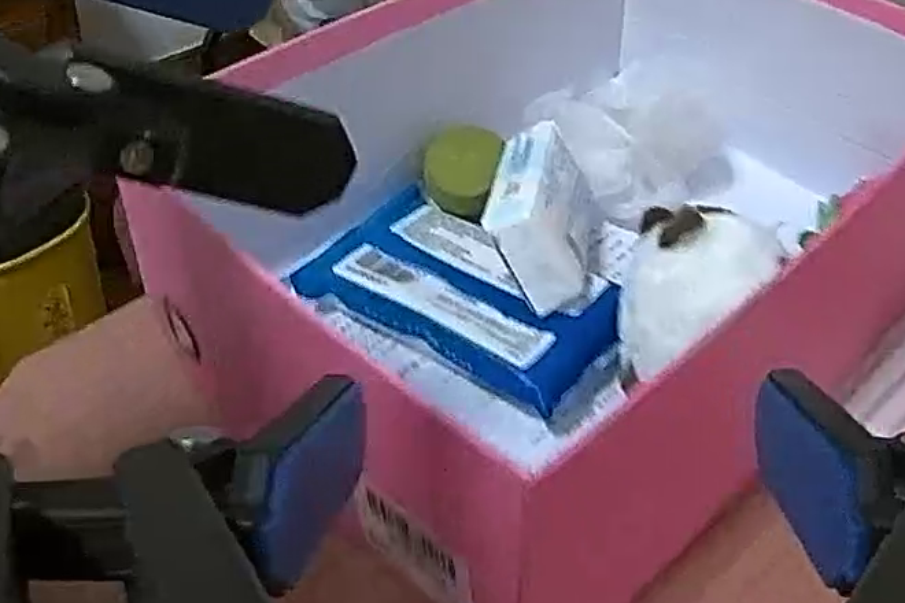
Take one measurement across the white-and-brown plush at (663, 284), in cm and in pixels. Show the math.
Actual size: about 5.6 cm
Endpoints: (618, 322), (744, 217)
Size in the image = sqrt((744 - 618)^2 + (322 - 217)^2) = 164 px
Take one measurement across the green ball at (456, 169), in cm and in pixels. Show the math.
Actual size: about 3.9 cm
Endpoints: (443, 210), (472, 124)
Size in the image = sqrt((472 - 443)^2 + (210 - 124)^2) = 91 px
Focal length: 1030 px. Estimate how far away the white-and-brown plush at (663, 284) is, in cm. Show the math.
Depth = focal length * actual size / size in the image = 1030 * 5.6 / 164 = 35.2 cm
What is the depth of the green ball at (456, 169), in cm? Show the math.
Depth = focal length * actual size / size in the image = 1030 * 3.9 / 91 = 44.1 cm
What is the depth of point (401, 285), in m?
0.393
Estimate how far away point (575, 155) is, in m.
0.448
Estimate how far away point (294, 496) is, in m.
0.103
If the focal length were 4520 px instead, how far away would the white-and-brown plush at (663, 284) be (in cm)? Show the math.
Depth = focal length * actual size / size in the image = 4520 * 5.6 / 164 = 154.3 cm
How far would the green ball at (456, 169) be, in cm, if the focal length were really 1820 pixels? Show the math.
Depth = focal length * actual size / size in the image = 1820 * 3.9 / 91 = 78.0 cm
